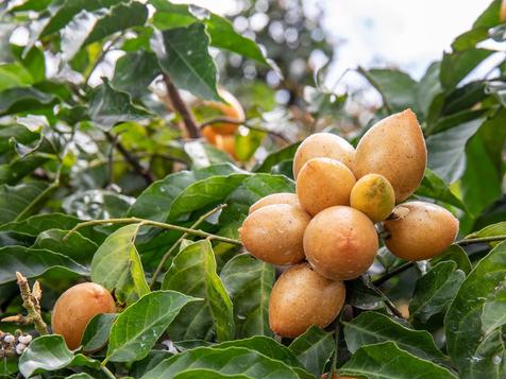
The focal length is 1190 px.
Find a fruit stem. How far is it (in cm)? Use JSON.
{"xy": [155, 225], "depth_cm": 73.7}
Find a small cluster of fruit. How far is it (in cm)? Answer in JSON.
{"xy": [343, 219], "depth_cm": 64.4}
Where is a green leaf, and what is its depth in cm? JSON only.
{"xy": [225, 369], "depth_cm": 60.2}
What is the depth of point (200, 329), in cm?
70.4
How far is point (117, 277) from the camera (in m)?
0.725
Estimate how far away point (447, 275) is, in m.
0.714
